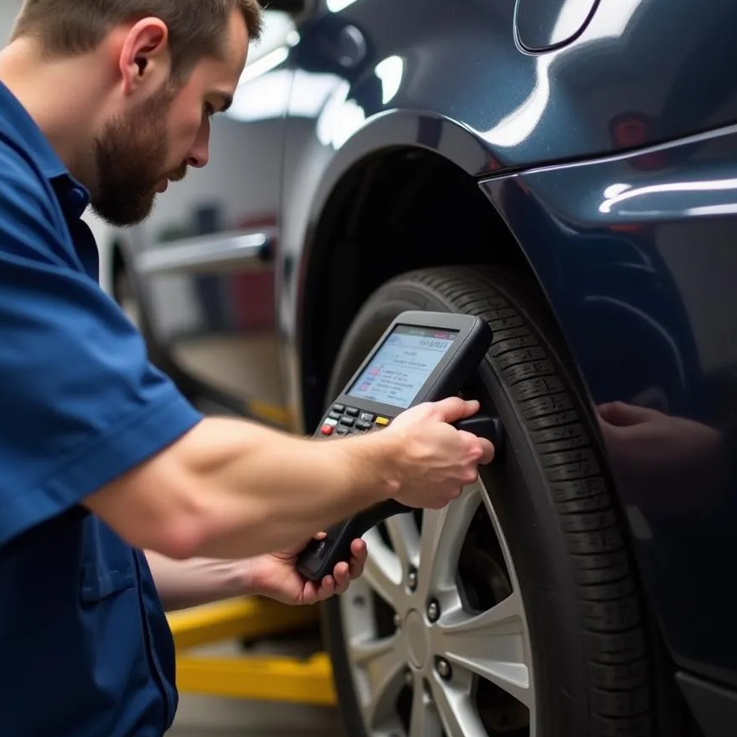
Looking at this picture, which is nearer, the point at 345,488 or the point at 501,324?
the point at 345,488

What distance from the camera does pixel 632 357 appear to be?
82cm

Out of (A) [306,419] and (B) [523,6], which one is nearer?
(B) [523,6]

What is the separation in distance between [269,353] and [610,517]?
90cm

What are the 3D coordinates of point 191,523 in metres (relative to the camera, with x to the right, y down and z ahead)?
(-0.11, 0.10, 0.68)

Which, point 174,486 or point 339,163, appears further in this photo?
point 339,163

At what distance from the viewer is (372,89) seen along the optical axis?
1.20m

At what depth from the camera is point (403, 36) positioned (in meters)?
1.15

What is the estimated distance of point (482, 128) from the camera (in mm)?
957

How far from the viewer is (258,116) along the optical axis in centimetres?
164

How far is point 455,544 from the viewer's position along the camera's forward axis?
1.10m

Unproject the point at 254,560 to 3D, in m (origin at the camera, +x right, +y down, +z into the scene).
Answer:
(-0.11, 0.19, 1.07)

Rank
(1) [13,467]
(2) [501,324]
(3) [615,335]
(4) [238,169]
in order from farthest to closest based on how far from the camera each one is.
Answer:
(4) [238,169], (2) [501,324], (3) [615,335], (1) [13,467]

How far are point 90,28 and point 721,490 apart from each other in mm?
591

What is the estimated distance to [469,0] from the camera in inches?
40.3

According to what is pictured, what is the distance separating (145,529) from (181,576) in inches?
17.3

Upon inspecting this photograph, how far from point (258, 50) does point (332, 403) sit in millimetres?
1003

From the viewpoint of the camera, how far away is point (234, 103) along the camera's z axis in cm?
180

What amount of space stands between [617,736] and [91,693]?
43 cm

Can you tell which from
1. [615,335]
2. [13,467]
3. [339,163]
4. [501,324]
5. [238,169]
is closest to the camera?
[13,467]

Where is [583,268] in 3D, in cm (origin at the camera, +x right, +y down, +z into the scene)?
(17, -8, 85)

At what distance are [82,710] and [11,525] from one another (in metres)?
0.27

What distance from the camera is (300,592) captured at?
1039mm
